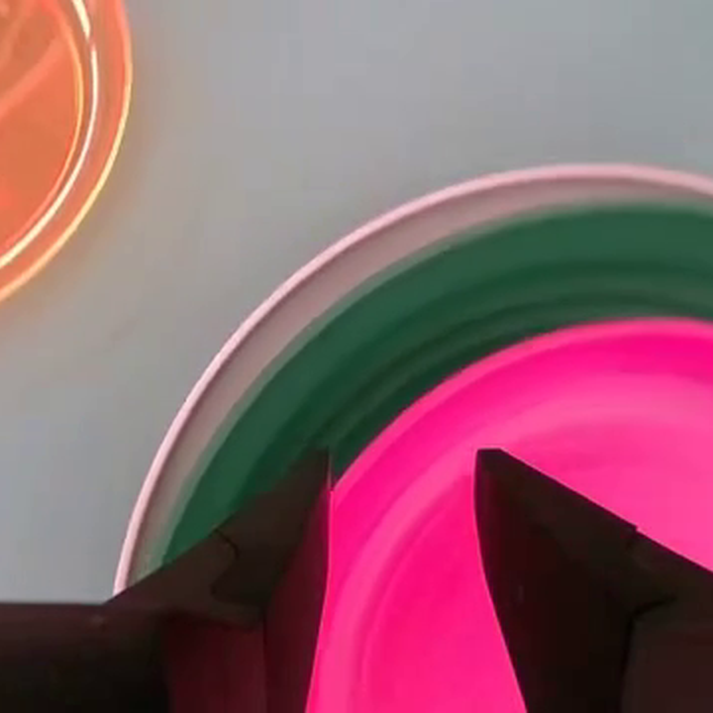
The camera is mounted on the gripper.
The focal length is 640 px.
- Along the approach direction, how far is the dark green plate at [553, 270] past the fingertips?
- About 6.0 centimeters.
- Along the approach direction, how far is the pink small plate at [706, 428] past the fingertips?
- About 4.8 centimeters.
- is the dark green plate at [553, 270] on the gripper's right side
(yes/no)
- Yes.
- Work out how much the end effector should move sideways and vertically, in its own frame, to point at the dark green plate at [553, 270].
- 4.2 centimeters right and 2.3 centimeters up.
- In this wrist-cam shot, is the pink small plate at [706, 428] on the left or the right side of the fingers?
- Right.
